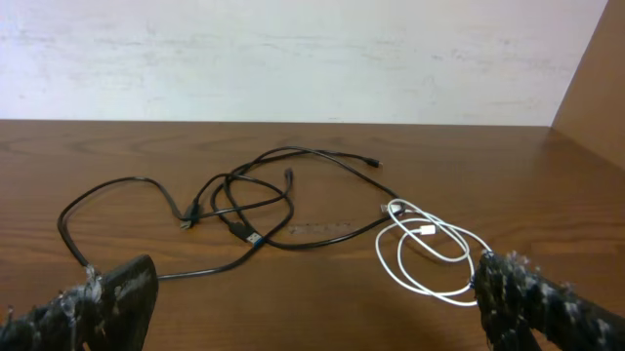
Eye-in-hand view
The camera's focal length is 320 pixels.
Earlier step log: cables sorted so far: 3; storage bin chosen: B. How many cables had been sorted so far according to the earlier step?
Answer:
3 cables had been sorted.
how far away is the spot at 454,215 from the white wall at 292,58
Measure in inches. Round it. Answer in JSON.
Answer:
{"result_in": 14}
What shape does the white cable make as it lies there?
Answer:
It lies in loose, rounded loops.
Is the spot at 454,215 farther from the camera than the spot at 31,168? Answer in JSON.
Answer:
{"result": false}
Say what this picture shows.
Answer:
Black and white cables lie on a brown wooden surface, with the gripper's dark fingers at the lower edges.
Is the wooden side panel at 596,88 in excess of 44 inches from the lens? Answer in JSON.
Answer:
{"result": false}
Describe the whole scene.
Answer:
Several black cable lengths are loosely tangled on a brown wood-grain surface, with a coiled white cable to their right. A white surface rises behind, and a brown panel stands at the right edge. The gripper's two dark, worn-looking fingers reach in from the lower left and lower right.
